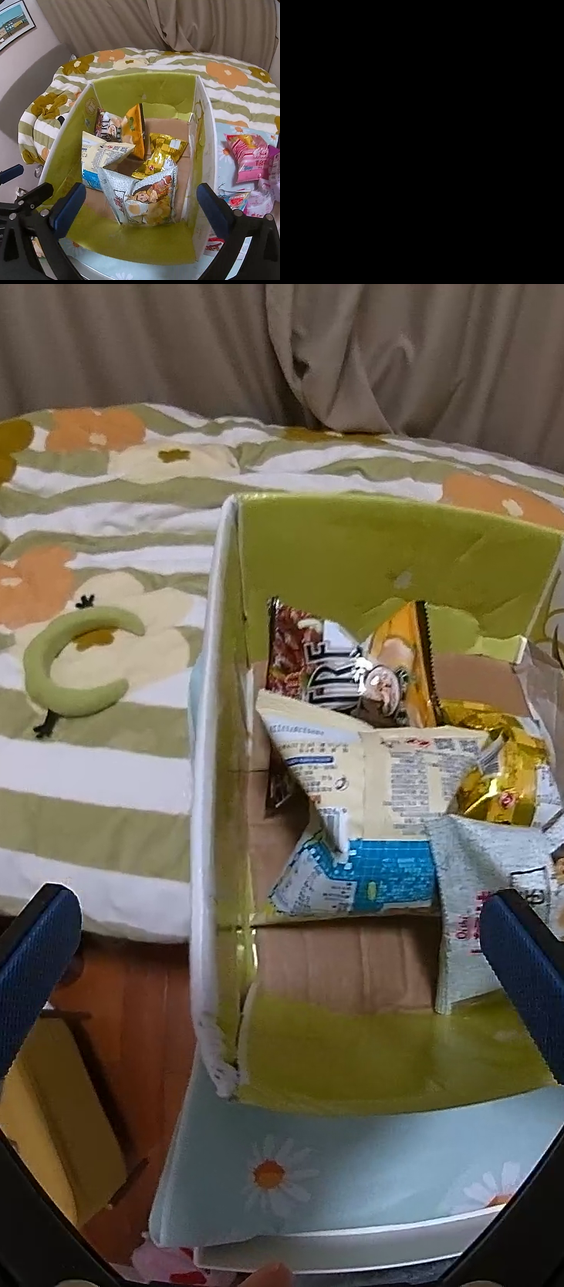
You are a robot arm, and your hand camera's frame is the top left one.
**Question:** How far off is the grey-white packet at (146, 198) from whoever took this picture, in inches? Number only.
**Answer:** 6.4

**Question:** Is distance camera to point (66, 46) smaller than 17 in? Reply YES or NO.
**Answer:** NO.

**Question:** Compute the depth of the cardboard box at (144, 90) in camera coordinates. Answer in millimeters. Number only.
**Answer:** 291

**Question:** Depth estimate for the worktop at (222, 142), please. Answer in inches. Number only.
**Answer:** 10.6

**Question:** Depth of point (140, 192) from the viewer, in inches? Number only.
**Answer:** 6.7

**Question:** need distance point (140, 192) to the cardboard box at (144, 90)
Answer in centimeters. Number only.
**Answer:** 22.0

